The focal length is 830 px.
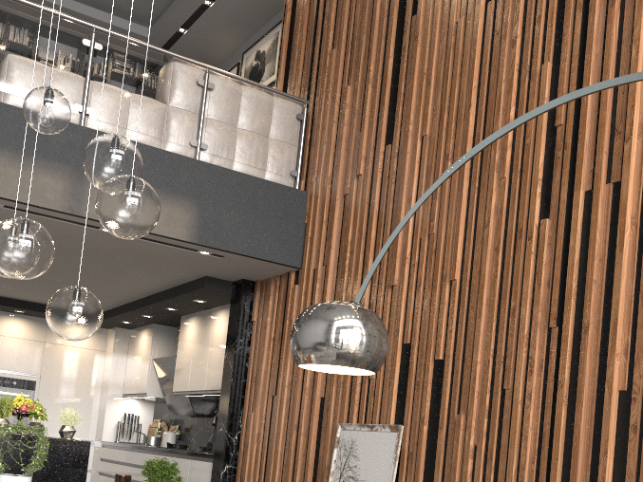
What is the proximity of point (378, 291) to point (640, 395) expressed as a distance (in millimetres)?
2229

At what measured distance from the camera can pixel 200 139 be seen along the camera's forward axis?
632cm

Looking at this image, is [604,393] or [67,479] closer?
[604,393]

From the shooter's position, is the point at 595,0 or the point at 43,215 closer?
the point at 595,0

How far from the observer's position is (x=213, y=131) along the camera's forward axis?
6.40 m

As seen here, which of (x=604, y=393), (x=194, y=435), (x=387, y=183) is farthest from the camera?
(x=194, y=435)

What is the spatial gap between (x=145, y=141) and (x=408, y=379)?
261cm

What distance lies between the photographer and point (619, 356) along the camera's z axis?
3.65m

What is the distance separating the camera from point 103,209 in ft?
10.4

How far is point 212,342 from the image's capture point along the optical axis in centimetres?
792

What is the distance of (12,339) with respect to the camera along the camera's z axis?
9817 millimetres

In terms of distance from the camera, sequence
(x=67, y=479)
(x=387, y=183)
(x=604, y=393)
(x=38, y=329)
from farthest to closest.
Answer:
1. (x=38, y=329)
2. (x=67, y=479)
3. (x=387, y=183)
4. (x=604, y=393)

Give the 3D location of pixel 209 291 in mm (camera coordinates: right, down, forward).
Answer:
(-973, 442, 7285)

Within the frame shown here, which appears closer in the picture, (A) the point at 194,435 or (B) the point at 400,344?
(B) the point at 400,344

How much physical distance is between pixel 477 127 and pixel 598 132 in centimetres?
98

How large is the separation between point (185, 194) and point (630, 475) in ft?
12.3

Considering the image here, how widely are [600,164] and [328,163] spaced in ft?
8.93

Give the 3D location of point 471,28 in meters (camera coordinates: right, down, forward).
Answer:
(0.89, -1.23, 5.24)

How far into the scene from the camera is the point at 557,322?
402 centimetres

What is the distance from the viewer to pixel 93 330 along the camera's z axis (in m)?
3.60

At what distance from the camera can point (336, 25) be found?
6.85 m

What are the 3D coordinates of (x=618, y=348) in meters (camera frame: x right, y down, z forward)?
(1.32, 0.47, 3.65)

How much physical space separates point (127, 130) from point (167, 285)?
200 centimetres
